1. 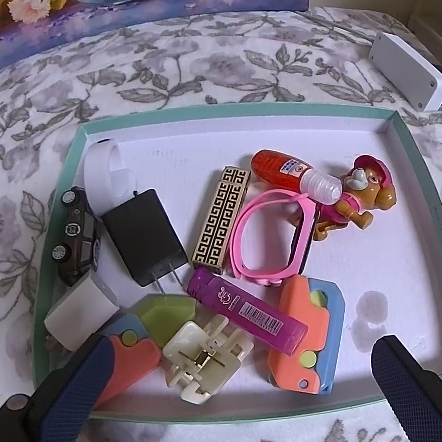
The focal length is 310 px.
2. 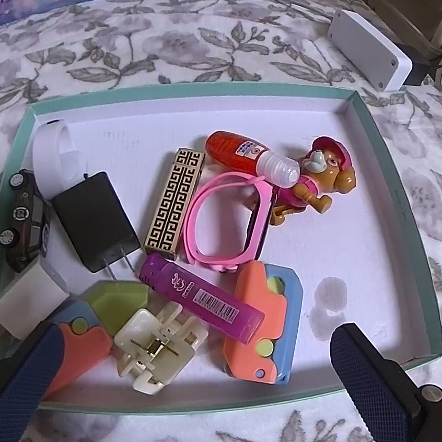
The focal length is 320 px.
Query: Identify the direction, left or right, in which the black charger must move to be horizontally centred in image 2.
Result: right
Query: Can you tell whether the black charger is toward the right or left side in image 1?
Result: left
